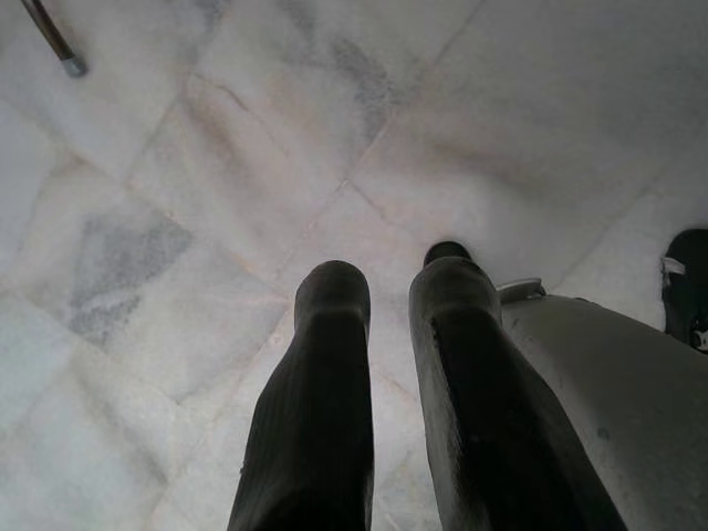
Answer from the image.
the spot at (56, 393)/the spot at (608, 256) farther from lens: spot at (56, 393)
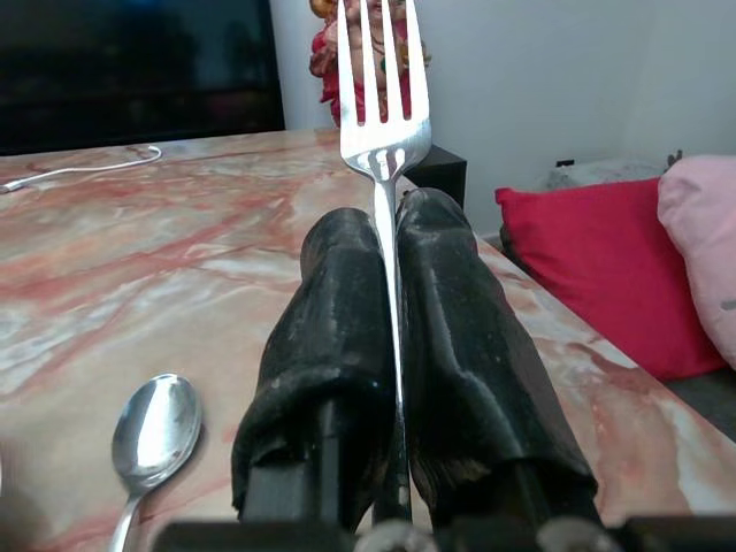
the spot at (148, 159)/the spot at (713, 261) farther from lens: spot at (148, 159)
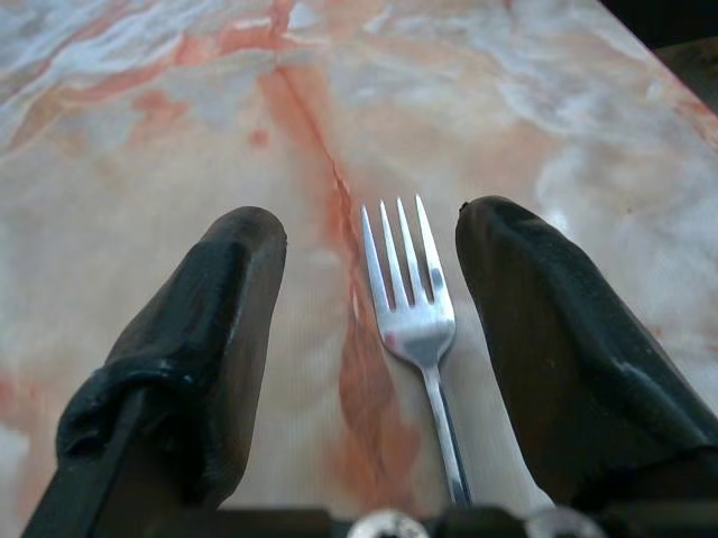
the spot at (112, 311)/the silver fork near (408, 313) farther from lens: spot at (112, 311)
